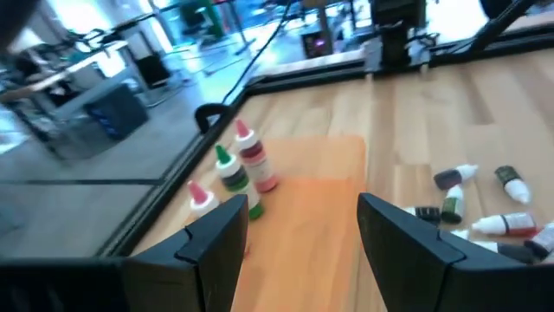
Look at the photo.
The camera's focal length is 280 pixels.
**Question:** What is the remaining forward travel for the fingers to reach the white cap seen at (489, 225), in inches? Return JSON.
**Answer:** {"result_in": 5.2}

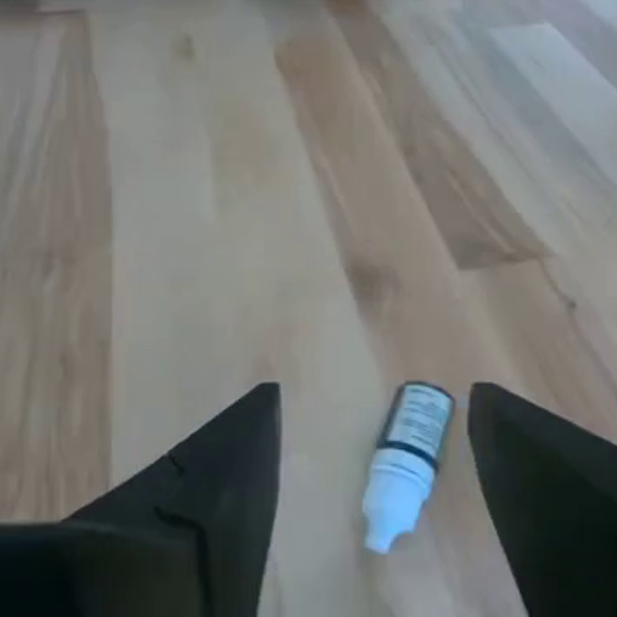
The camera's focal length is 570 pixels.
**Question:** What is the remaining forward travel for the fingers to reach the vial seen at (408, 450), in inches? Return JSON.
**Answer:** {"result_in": 1.4}

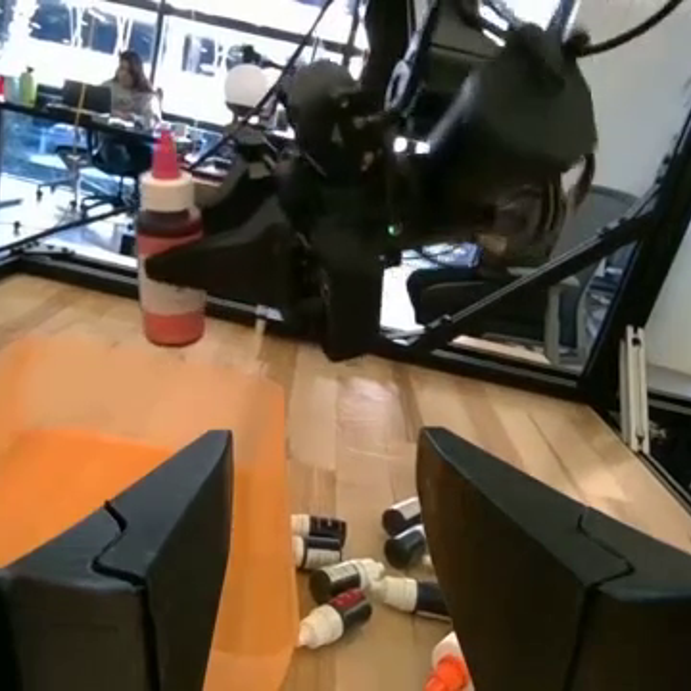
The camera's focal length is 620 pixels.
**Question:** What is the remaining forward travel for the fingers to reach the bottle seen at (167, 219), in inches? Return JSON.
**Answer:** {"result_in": 8.9}

